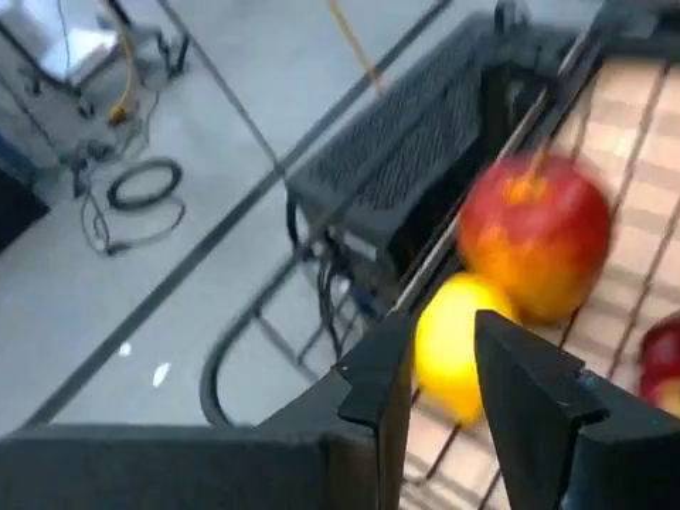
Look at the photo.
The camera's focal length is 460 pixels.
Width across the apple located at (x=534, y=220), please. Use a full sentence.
The true width of the apple located at (x=534, y=220) is 7 centimeters.
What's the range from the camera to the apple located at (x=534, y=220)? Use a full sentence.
The apple located at (x=534, y=220) is at a depth of 20 centimeters.
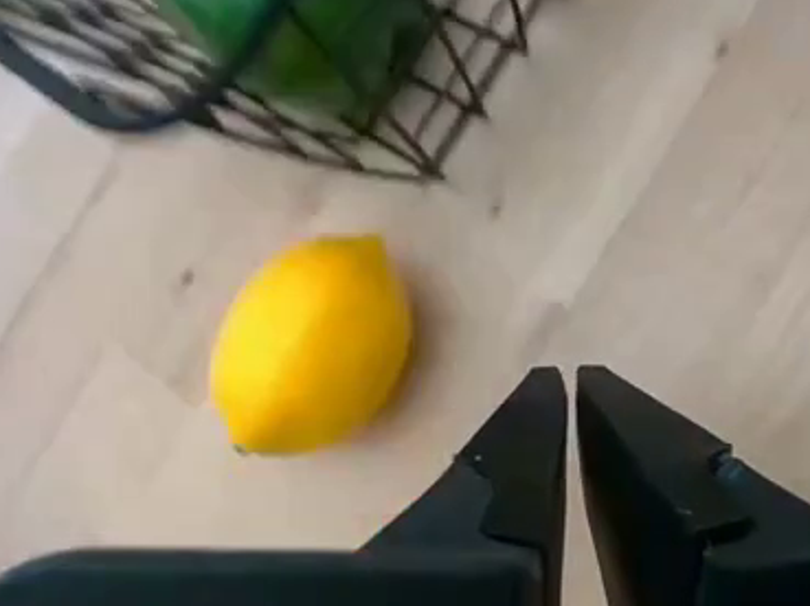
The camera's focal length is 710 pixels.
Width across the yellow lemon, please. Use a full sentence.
The true width of the yellow lemon is 6 centimeters.
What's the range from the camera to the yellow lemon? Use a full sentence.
The yellow lemon is at a depth of 19 centimeters.
